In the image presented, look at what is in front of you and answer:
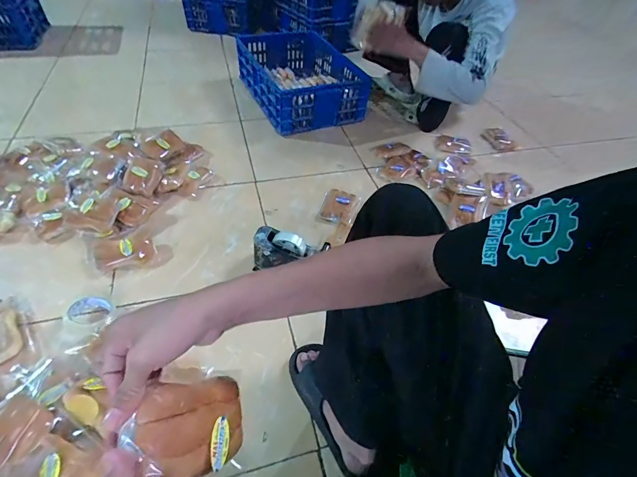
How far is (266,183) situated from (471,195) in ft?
2.215

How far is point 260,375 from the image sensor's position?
0.714m

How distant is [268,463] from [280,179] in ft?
2.769

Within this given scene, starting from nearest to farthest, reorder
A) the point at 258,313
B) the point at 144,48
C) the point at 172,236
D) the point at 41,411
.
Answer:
the point at 258,313
the point at 41,411
the point at 172,236
the point at 144,48

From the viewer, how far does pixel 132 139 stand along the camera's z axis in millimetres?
1165

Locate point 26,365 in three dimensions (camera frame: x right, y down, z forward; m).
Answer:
(-0.613, 0.266, 0.709)

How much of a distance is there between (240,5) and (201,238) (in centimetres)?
166.3

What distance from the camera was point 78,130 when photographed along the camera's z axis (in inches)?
51.76

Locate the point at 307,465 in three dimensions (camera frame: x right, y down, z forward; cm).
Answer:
(-2.1, 41.9, 62.5)

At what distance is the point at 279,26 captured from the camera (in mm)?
2012

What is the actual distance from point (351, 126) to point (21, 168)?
3.901 ft

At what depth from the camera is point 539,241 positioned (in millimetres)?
262

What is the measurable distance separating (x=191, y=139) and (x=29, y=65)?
115.2 centimetres

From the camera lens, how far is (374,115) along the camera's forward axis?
1536 mm

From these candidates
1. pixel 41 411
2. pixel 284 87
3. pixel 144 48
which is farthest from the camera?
pixel 144 48

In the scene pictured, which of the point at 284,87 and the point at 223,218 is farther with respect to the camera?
the point at 284,87

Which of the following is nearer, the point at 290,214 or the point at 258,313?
the point at 258,313

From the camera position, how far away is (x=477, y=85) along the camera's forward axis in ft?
3.987

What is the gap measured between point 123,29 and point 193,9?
0.422 meters

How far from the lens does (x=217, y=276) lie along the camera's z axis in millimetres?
857

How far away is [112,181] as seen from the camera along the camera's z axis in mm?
987

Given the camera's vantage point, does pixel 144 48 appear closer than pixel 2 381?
No

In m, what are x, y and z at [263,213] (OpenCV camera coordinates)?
(-0.173, -0.078, 1.055)
